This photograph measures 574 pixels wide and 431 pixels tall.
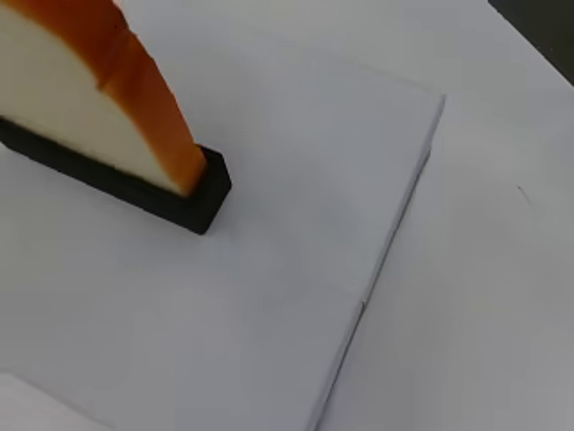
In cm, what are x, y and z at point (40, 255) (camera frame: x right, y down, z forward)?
(-12.2, 2.0, 26.8)

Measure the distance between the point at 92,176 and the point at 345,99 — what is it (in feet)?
0.444

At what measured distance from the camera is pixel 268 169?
28.0cm

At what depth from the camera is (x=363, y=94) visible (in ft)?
0.960

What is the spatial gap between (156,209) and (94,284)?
47mm

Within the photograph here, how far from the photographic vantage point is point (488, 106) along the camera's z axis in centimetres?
30.3

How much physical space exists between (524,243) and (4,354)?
0.830 ft

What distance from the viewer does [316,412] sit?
0.235 meters

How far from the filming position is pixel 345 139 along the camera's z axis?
11.17 inches

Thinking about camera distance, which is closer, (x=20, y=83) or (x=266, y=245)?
(x=20, y=83)

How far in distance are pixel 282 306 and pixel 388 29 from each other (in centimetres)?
18.1

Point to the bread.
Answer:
(81,108)

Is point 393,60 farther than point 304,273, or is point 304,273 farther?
point 393,60

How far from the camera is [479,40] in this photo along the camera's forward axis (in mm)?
321

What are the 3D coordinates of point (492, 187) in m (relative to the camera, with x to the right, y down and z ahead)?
(0.105, -0.014, 0.285)

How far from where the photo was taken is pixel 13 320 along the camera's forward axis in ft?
0.842

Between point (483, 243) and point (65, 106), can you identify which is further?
point (483, 243)

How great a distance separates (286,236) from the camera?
26.6cm
